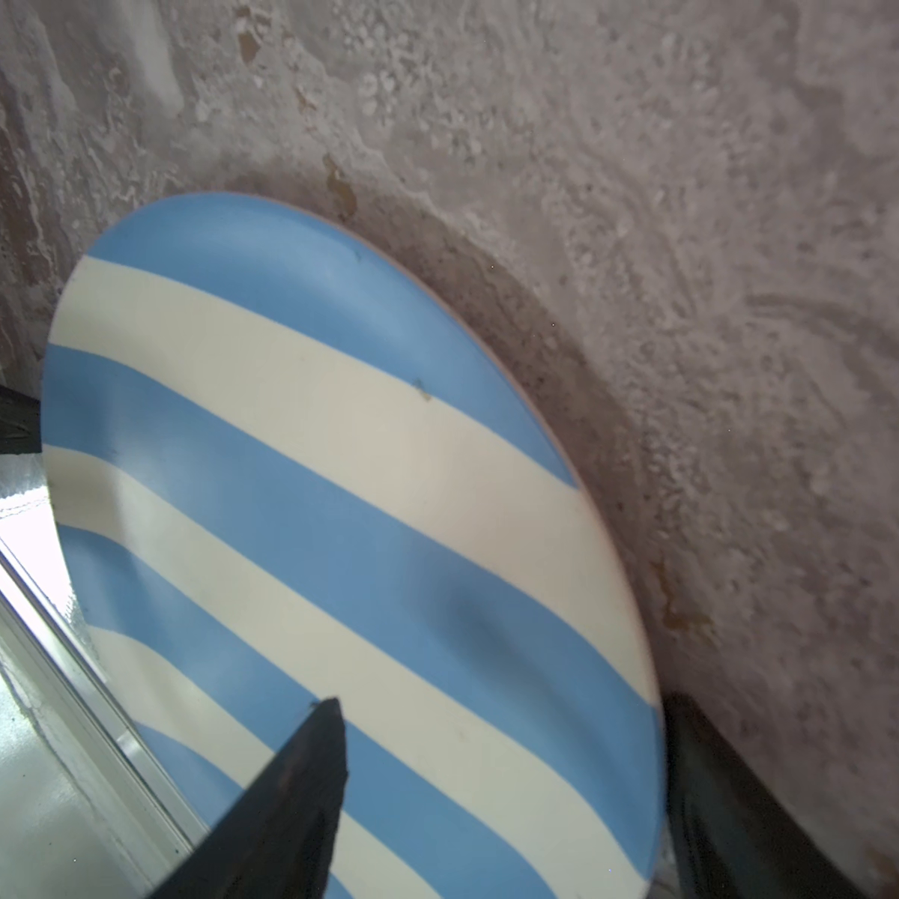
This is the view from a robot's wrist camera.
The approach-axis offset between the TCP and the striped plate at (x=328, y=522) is four centimetres.
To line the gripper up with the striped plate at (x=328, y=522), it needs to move four centimetres left.
